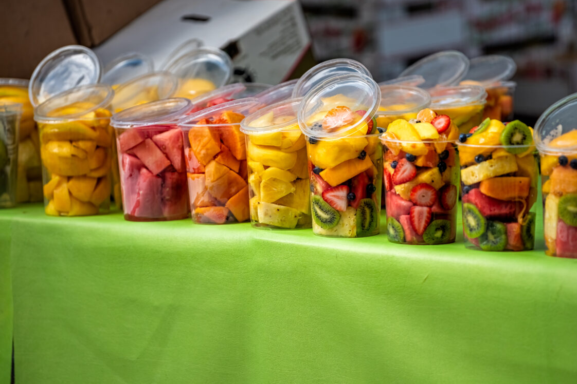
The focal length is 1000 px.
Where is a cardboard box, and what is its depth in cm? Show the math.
Location: (226, 29)
Endpoints: (98, 46), (309, 37)
Span in pixels = sqrt((309 - 98)^2 + (46 - 37)^2) = 211 px
True span ≈ 38.8 cm
Distance = focal length * true span / span in pixels = 1000 * 38.8 / 211 = 183.9 cm
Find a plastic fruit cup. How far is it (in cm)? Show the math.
Location: (277, 168)
Endpoints: (272, 104), (282, 228)
Span in pixels = sqrt((282 - 272)^2 + (228 - 104)^2) = 124 px
True span ≈ 15.5 cm
Distance = focal length * true span / span in pixels = 1000 * 15.5 / 124 = 125.0 cm
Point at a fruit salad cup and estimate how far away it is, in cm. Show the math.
Location: (420, 179)
Endpoints: (420, 243), (422, 110)
Span in pixels = sqrt((422 - 420)^2 + (243 - 110)^2) = 133 px
True span ≈ 15.3 cm
Distance = focal length * true span / span in pixels = 1000 * 15.3 / 133 = 115.0 cm
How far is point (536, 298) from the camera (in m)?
1.019
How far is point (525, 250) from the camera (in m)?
1.097
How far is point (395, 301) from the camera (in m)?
1.111
